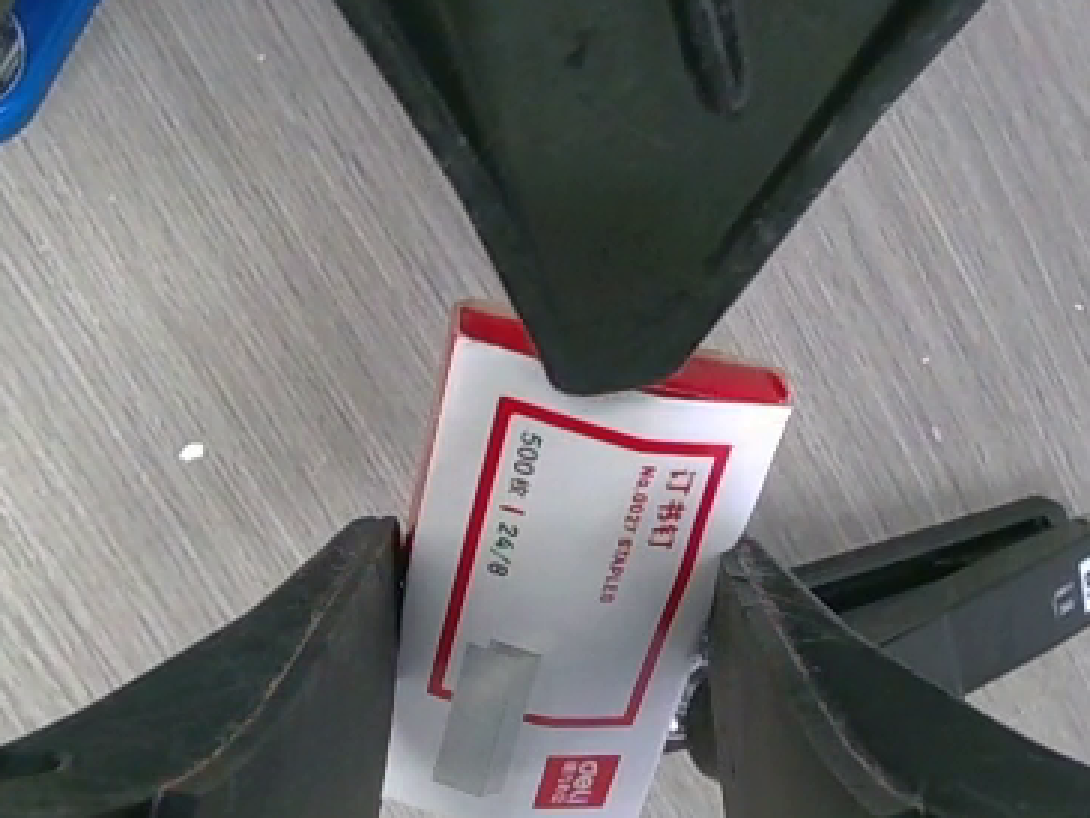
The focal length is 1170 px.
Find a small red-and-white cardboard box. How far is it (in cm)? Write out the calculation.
Location: (574, 520)
Edges: (414, 551), (705, 615)
Apparent size = √((705 - 414)² + (615 - 551)²) = 298 px
True size ≈ 3.5 cm
Distance from the camera = focal length · true size / apparent size = 1170 · 3.5 / 298 = 13.7 cm
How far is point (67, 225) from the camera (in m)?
0.267
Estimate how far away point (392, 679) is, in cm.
14.0
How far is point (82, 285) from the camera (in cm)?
26.9
